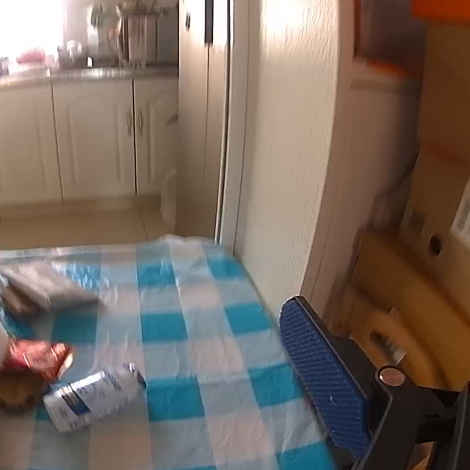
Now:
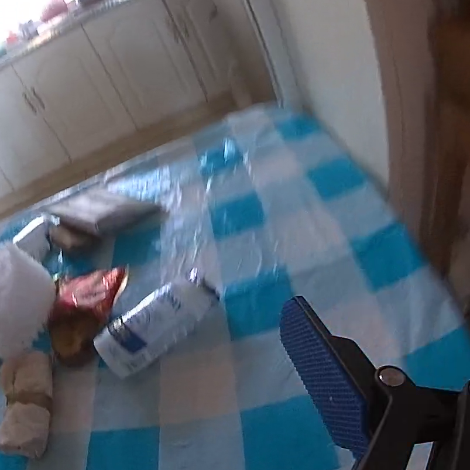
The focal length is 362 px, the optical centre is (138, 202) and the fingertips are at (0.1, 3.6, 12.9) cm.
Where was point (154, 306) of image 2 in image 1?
[100, 384]
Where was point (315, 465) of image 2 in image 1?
out of view
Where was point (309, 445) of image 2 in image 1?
out of view
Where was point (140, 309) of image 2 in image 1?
[88, 383]
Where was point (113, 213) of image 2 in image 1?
[61, 294]
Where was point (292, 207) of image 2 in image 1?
[209, 333]
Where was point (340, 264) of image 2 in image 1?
[239, 383]
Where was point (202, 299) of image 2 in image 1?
[134, 387]
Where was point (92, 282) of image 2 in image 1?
[41, 350]
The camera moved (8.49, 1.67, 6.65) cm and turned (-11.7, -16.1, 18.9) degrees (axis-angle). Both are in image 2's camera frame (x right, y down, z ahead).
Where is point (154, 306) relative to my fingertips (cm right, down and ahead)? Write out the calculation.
Match in image 1: (100, 384)
Lens distortion: large, but it has little effect on this depth
Corrected for the turn = (100, 384) rotated by (11.7, 16.1, -18.9) degrees = (247, 290)
Shift in x = 247 − 154 = 93 px
Pixels from centre = 247 − 138 = 109 px
Depth = (focal length × move right − pixels from centre × move ahead) ÷ shift = (362 × 8.49 − 109 × 6.65) ÷ 93 = (3073.38 − 724.85) ÷ 93 = 2348.53 ÷ 93 = 25.3 cm
Right of the camera ≈ 1.2 cm
Down from the camera ≈ 7.4 cm
Offset = (right, down, depth) − fingertips = (1.2, 7.4, 25.3) − (0.1, 3.6, 12.9) = (1.1, 3.8, 12.4) cm
Would the fingertips close on that exact spot? no
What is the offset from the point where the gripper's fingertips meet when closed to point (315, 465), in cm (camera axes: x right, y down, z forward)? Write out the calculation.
Match in image 1: out of view, so can't triangulate
Depth ≈ 14.3 cm
Right of the camera ≈ 9.9 cm
Down from the camera ≈ 14.6 cm
Offset = (right, down, depth) − fingertips = (9.9, 14.6, 14.3) − (0.1, 3.6, 12.9) = (9.8, 11.0, 1.4) cm
Would the fingertips close on that exact spot? no
